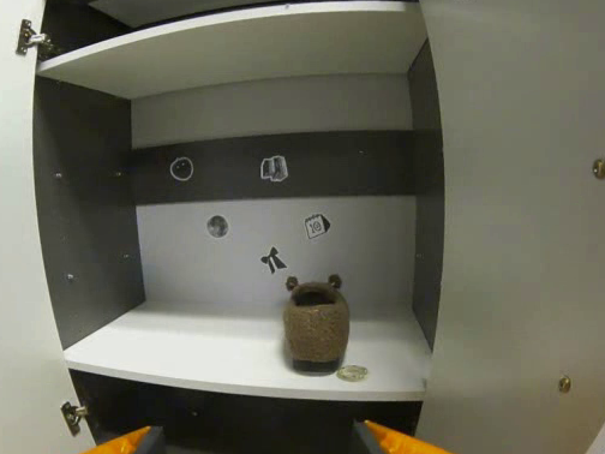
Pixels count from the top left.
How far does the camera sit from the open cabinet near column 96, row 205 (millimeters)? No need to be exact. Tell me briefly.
546 mm, roughly.
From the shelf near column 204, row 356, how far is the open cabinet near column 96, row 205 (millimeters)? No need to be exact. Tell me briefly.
They're about 320 mm apart.
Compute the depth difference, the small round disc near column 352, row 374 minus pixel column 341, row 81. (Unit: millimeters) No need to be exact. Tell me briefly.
Depth difference is -212 mm.
